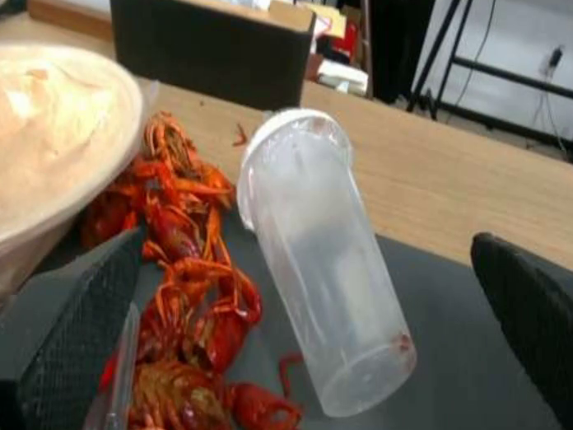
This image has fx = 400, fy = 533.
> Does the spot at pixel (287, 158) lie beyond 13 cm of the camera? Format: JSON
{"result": true}
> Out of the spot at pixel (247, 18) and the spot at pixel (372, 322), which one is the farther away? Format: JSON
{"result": "spot at pixel (247, 18)"}
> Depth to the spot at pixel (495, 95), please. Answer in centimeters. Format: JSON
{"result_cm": 239.2}
